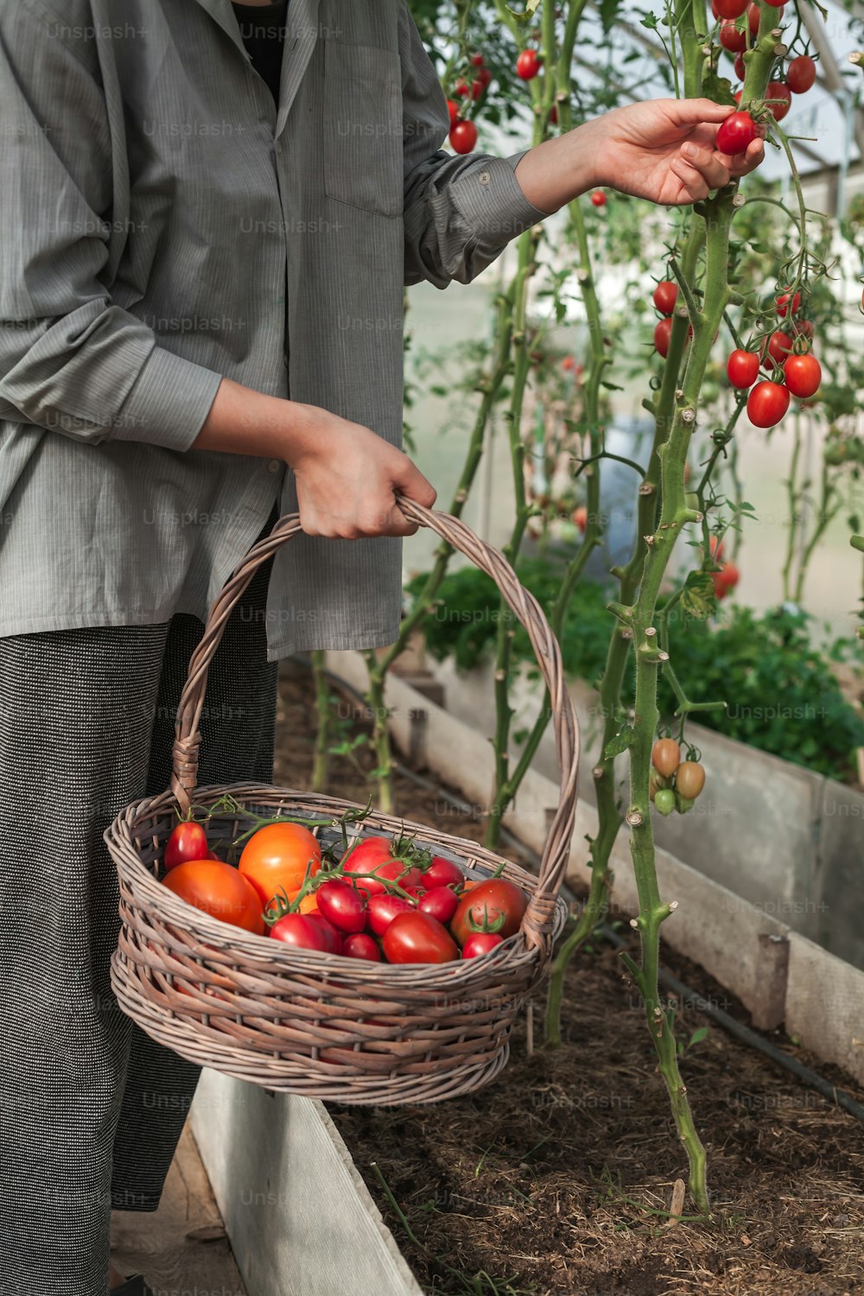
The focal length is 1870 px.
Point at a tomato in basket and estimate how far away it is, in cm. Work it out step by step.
Position in the image: (218, 892)
Edge pixels: (173, 868), (263, 918)
Size in pixels = √((263 − 173)² + (918 − 868)²) = 103 px
True size ≈ 7.6 cm
Depth = focal length × true size ÷ size in pixels = 1870 × 7.6 ÷ 103 = 138.0 cm
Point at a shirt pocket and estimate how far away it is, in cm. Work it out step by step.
Position in the image: (363, 127)
Edge pixels: (357, 46), (370, 210)
Size in pixels = √((370 − 357)² + (210 − 46)²) = 165 px
True size ≈ 13.6 cm
Depth = focal length × true size ÷ size in pixels = 1870 × 13.6 ÷ 165 = 154.1 cm
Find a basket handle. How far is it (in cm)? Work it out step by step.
Position in the image: (517, 604)
Edge pixels: (214, 604), (575, 756)
Size in pixels = √((575 − 214)² + (756 − 604)²) = 392 px
True size ≈ 28.2 cm
Depth = focal length × true size ÷ size in pixels = 1870 × 28.2 ÷ 392 = 134.5 cm
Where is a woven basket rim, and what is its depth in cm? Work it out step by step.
Position in the image: (282, 950)
Edge pixels: (111, 853), (539, 958)
Size in pixels = √((539 − 111)² + (958 − 853)²) = 441 px
True size ≈ 29.8 cm
Depth = focal length × true size ÷ size in pixels = 1870 × 29.8 ÷ 441 = 126.4 cm
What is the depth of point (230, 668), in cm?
168.0
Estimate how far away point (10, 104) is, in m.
1.316
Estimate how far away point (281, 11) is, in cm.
150.4
